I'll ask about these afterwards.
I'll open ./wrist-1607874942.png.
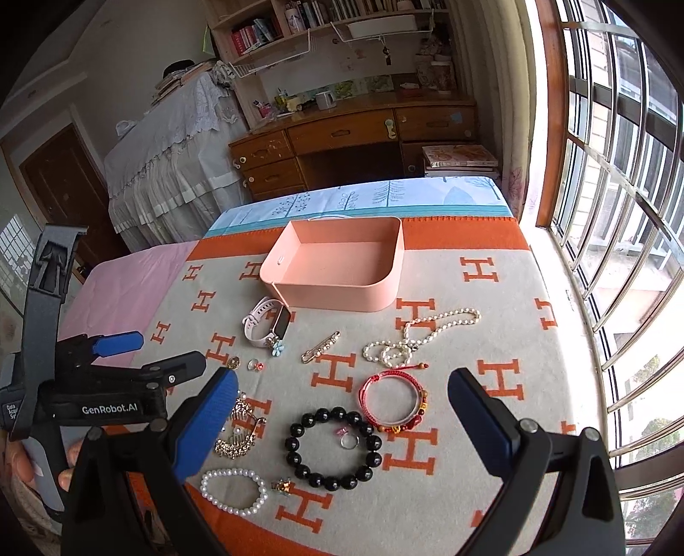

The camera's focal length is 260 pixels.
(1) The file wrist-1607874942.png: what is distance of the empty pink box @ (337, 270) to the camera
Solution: 0.370 metres
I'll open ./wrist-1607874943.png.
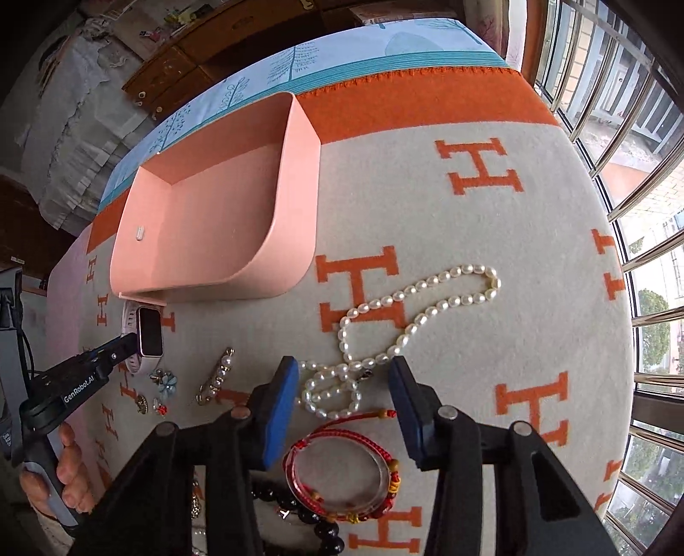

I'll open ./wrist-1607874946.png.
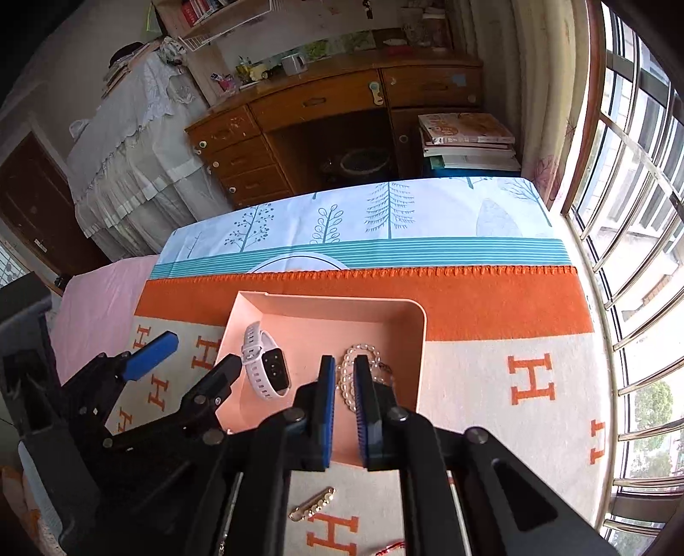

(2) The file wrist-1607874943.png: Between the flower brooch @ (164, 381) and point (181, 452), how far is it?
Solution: 0.160 metres
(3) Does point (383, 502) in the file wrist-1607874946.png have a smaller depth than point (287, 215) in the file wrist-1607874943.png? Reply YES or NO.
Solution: NO
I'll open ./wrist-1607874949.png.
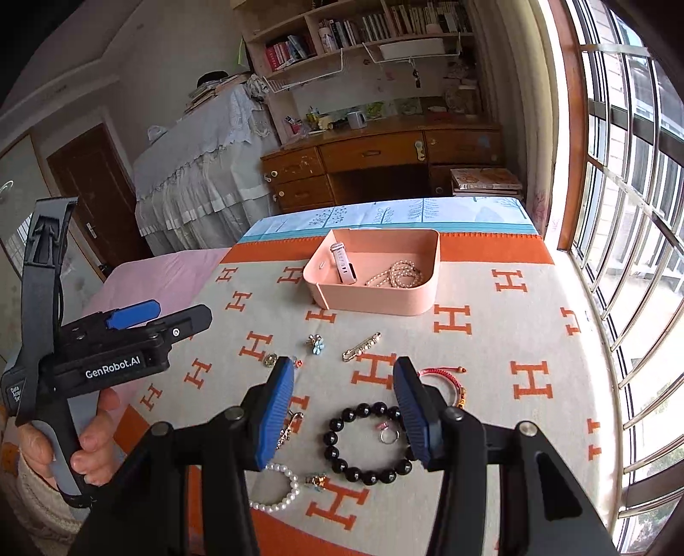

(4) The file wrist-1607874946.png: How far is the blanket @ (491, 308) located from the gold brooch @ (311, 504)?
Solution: 0.243 metres
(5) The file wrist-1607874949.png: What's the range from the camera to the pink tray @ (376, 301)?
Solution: 0.318 metres
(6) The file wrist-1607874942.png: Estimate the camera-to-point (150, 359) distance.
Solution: 0.357 metres
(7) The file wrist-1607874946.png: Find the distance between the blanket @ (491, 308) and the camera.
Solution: 0.219 metres
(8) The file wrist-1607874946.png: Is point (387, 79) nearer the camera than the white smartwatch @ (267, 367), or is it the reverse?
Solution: the white smartwatch @ (267, 367)
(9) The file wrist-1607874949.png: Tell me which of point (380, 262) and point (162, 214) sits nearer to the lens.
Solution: point (380, 262)
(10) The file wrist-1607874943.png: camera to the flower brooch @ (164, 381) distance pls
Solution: 0.176 metres
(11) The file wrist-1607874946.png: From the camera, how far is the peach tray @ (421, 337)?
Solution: 0.184 metres
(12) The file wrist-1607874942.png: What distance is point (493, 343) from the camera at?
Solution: 0.240 metres
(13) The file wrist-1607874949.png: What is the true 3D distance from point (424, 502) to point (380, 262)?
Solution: 0.333 metres
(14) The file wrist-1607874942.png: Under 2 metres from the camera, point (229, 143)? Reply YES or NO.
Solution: YES
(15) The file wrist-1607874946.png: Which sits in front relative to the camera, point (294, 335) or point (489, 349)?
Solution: point (489, 349)
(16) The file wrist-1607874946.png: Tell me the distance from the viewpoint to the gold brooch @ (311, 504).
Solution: 0.172 metres
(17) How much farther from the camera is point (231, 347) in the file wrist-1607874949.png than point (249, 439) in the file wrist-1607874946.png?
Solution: 0.290 metres
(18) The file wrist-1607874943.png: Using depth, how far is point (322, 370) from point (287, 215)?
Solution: 0.085 metres
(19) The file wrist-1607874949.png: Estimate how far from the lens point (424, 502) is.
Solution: 0.163 metres
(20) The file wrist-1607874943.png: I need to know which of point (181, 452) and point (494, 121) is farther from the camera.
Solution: point (494, 121)
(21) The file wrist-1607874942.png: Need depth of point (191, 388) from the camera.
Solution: 0.300 metres
